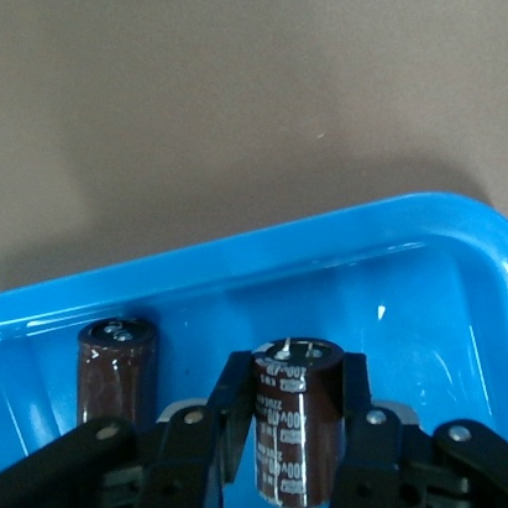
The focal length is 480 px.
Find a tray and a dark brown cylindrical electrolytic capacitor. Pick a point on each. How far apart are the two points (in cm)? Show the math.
Tray: pixel (423, 282), depth ~ 18.4 cm
Dark brown cylindrical electrolytic capacitor: pixel (118, 347), depth ~ 18.6 cm
Difference across the image ~ 12.1 cm
Depth difference = 18.6 - 18.4 = 0.2 cm
Total distance = sqrt(difference across the image**2 + depth difference**2) = sqrt(12.1**2 + 0.2**2) = 12.1 cm
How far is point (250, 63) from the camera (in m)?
0.184
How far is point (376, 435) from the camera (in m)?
0.111
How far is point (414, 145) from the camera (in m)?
0.180
